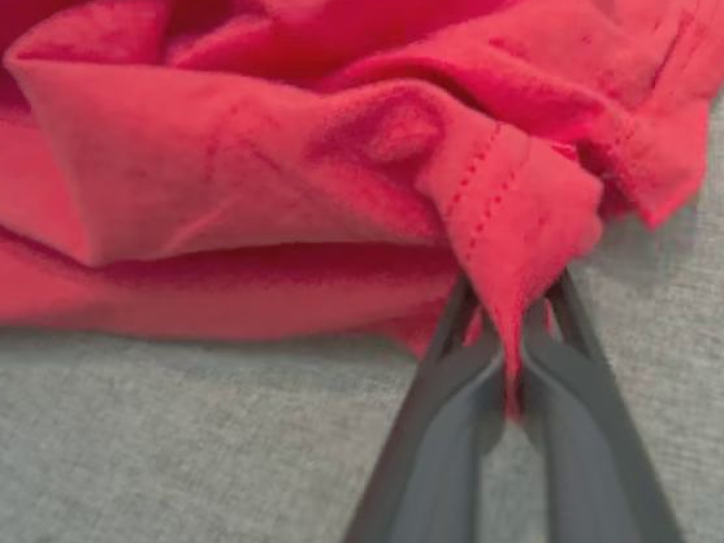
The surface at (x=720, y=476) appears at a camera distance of 10 cm.
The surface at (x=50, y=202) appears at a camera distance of 14 cm.
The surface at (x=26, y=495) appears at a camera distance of 14 cm.
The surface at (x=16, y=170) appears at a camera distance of 14 cm.
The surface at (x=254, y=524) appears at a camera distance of 13 cm.
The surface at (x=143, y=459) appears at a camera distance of 14 cm.
